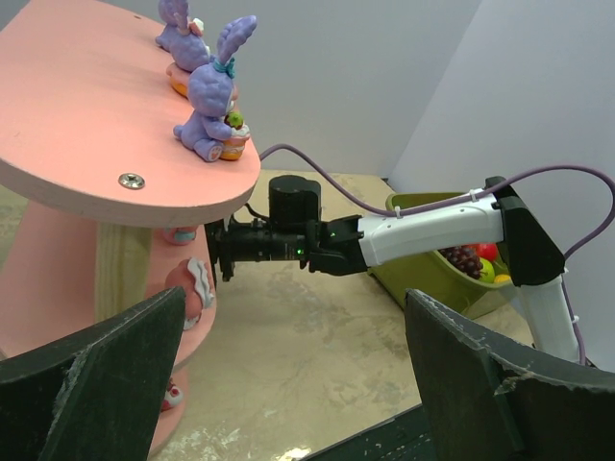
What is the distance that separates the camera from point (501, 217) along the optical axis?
1.481 ft

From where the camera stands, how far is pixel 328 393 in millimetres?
559

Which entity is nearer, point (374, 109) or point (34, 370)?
point (34, 370)

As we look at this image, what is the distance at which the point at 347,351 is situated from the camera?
0.634 metres

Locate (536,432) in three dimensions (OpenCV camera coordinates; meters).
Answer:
(0.038, 0.034, 0.062)

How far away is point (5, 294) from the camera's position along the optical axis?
30.1 cm

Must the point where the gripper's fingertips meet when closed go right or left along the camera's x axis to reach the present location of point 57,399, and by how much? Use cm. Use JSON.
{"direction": "left", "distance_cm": 4.2}

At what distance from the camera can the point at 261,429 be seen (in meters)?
0.482

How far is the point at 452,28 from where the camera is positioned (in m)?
1.025

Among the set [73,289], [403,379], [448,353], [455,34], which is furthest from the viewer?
[455,34]

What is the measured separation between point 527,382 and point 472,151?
3.627ft

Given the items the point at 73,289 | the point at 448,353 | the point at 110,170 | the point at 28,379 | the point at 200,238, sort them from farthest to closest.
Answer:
the point at 200,238 > the point at 73,289 > the point at 110,170 > the point at 448,353 > the point at 28,379

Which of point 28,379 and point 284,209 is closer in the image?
point 28,379

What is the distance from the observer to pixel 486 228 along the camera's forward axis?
46.1 cm

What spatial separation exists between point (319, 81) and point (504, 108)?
48.9cm

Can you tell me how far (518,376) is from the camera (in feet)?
0.223

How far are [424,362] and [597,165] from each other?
0.921 m

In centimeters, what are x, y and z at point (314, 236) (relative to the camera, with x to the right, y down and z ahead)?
(0.1, 0.4, 50.9)

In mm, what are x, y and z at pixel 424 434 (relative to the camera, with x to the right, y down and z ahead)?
(168, 305, 563)

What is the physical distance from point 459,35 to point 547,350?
2.956ft

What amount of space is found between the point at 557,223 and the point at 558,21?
46.6cm

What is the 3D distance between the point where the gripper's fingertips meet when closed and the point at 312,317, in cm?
53.7

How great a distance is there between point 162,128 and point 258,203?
24.81 inches

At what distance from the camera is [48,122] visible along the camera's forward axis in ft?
0.688

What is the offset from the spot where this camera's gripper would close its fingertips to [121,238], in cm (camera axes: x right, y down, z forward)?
(-9.7, -2.2, 5.6)

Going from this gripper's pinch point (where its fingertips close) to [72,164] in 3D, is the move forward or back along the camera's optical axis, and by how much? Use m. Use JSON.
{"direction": "forward", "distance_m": 0.043}

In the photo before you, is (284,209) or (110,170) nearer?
(110,170)
